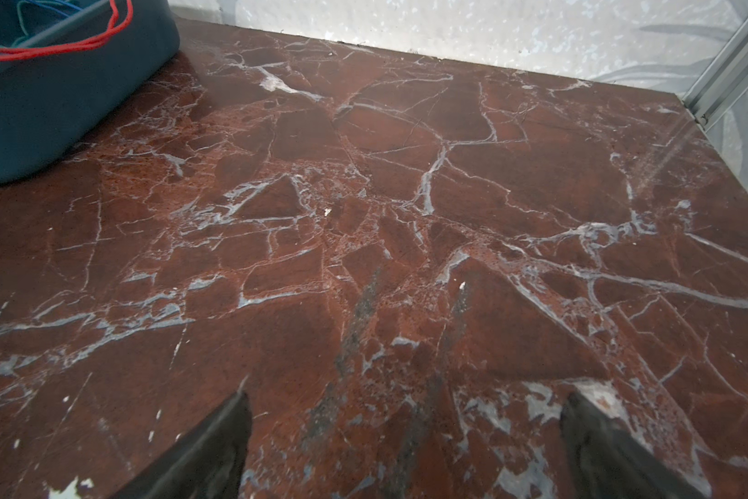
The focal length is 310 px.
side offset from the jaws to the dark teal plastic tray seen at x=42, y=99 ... 23 cm left
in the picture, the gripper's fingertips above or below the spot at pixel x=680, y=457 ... Above
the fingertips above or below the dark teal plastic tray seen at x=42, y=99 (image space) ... Below
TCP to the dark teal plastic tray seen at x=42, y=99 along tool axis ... 15 cm
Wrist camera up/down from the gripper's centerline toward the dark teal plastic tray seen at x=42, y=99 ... Up
